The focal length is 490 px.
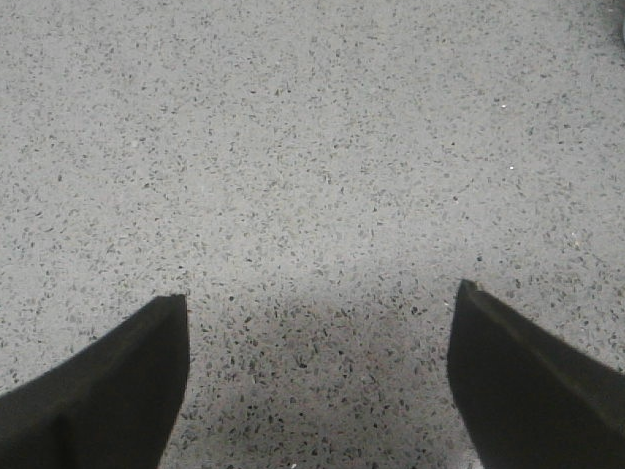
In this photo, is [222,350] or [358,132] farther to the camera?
[358,132]

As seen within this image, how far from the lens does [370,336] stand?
22.5cm

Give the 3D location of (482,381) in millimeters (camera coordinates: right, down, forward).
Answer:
(34, 29, 101)

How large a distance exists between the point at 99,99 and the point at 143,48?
1.68 inches

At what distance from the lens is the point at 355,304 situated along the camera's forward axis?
231mm

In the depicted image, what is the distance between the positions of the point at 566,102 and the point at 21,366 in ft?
0.995

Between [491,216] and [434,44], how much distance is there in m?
0.112

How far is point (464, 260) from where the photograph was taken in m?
0.236

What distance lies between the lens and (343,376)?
220 mm

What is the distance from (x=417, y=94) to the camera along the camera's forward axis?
10.74 inches

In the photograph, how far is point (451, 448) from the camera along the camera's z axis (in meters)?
0.207

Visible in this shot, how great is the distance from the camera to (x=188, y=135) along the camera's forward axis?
27.1 centimetres

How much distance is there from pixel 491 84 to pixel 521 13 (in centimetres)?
5.7

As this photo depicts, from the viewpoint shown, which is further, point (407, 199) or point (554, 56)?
point (554, 56)

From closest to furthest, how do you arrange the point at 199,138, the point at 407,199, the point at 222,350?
the point at 222,350 < the point at 407,199 < the point at 199,138

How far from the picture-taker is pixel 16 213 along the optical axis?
25.9cm

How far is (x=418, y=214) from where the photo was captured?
24.6cm

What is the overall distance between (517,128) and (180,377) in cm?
22.3

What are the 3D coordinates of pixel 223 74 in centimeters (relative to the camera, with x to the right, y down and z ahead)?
(-5.2, -9.4, 28.6)

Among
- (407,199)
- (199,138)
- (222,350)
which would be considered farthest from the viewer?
(199,138)

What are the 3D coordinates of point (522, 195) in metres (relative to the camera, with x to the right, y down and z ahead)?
(0.106, -0.020, 0.246)

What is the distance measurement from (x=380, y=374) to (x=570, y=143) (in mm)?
156

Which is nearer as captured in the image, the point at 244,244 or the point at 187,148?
the point at 244,244
